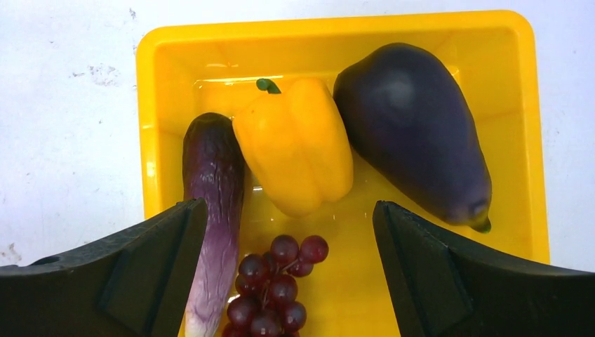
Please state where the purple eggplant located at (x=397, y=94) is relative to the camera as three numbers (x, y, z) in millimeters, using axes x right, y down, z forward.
60, -43, 177
